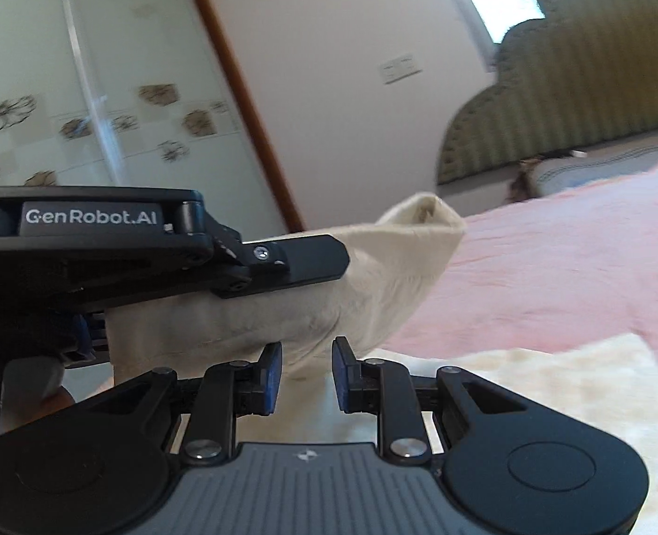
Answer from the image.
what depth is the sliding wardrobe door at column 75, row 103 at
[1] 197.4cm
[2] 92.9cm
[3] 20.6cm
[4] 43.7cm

2

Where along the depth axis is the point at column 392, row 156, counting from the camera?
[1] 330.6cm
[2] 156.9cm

2

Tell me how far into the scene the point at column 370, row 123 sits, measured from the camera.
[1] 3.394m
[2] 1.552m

2

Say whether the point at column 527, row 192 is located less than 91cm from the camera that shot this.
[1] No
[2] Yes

1

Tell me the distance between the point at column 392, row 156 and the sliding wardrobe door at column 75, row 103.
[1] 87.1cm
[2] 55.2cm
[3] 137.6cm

3

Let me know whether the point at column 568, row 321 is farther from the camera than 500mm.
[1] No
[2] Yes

1

